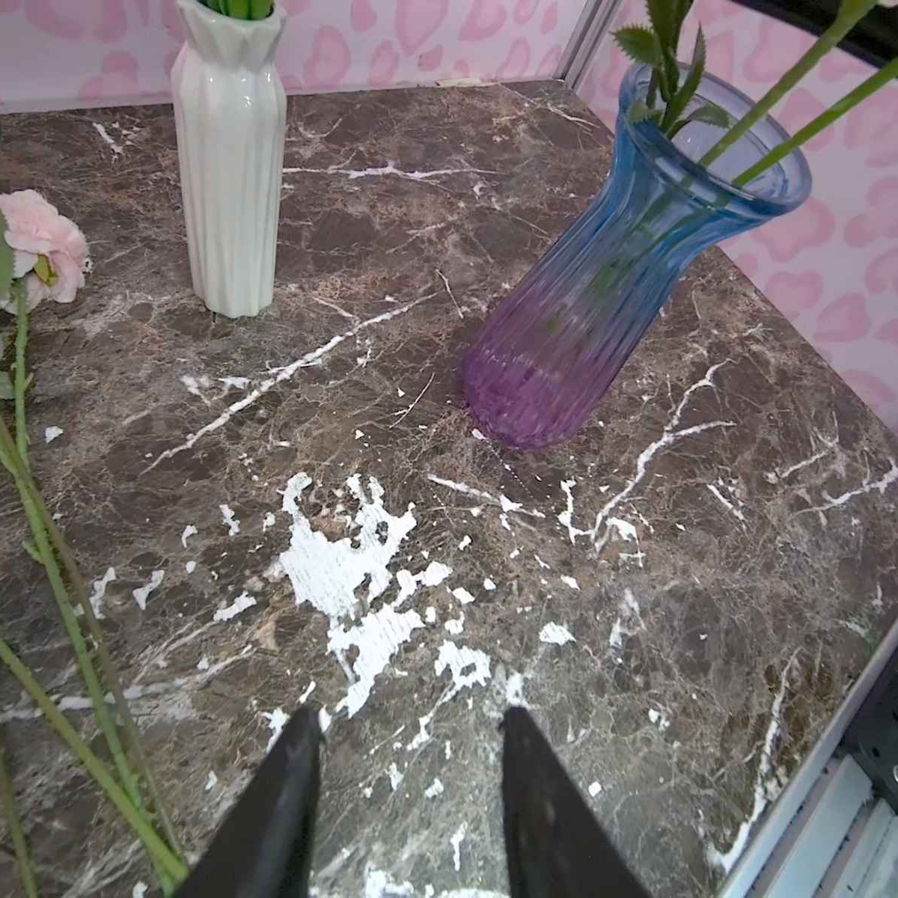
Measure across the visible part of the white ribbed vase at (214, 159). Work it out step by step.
Real span ~ 5.8 cm
Opposite edges: (178, 159), (283, 159)
Apparent span = 283 - 178 = 105 px
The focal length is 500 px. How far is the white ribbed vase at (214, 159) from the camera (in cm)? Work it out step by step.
Distance = focal length * real span / apparent span = 500 * 5.8 / 105 = 27.6 cm
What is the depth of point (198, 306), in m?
0.38
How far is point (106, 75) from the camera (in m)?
0.47
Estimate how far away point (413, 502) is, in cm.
35.4
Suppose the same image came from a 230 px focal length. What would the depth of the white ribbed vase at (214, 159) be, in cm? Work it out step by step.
Distance = focal length * real span / apparent span = 230 * 5.8 / 105 = 12.7 cm
